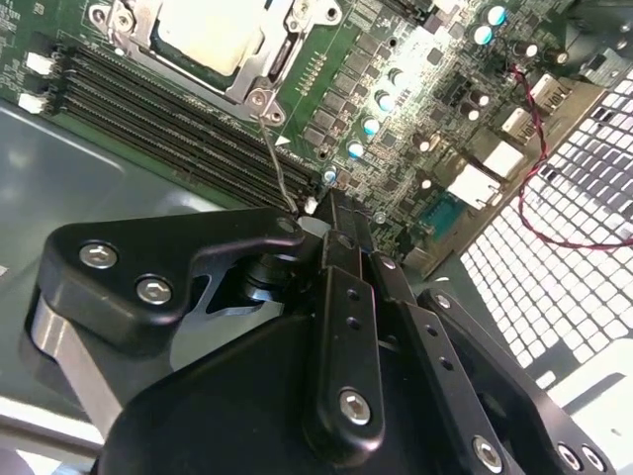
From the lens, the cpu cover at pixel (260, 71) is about 19 cm away.
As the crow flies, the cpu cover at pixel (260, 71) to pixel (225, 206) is 8 cm.
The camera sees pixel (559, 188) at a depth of 17 cm.
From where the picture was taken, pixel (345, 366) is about 7 cm away.
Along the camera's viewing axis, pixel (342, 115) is 21 cm out.
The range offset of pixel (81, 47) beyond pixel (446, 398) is 12 cm.
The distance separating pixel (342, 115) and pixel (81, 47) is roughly 13 cm.
